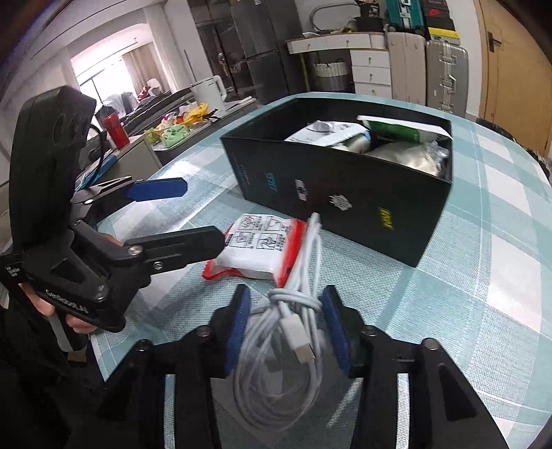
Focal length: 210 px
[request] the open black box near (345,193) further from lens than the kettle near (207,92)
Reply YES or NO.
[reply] NO
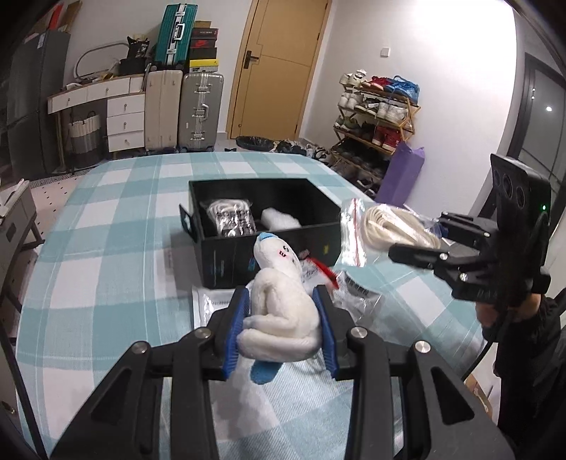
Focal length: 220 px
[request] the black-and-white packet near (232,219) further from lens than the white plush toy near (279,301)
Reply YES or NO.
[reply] YES
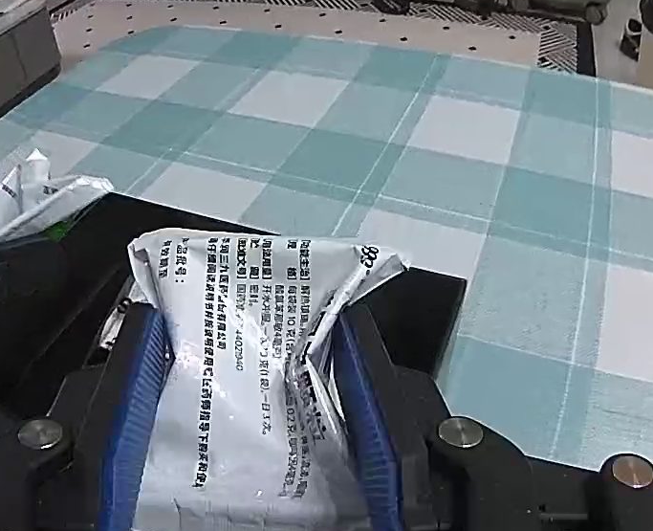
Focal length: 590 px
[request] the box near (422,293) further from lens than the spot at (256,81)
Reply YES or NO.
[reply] NO
